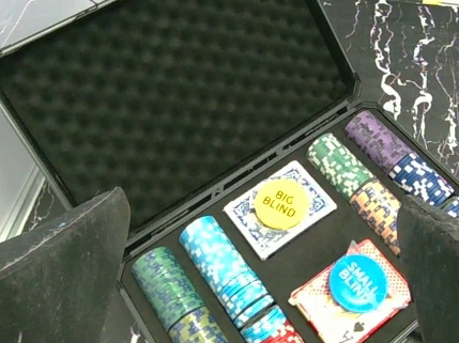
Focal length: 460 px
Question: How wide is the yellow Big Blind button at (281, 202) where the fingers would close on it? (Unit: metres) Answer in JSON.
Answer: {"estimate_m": 0.052}

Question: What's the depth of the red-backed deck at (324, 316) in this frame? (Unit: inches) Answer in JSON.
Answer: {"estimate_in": 15.5}

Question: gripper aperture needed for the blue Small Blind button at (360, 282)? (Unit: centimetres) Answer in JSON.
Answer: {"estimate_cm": 5.0}

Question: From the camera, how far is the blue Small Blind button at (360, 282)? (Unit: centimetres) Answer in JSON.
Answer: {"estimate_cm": 39.2}

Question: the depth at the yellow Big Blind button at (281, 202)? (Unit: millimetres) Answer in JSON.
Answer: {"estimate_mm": 435}

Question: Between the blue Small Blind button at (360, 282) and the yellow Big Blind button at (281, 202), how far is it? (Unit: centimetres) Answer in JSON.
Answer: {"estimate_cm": 10.0}

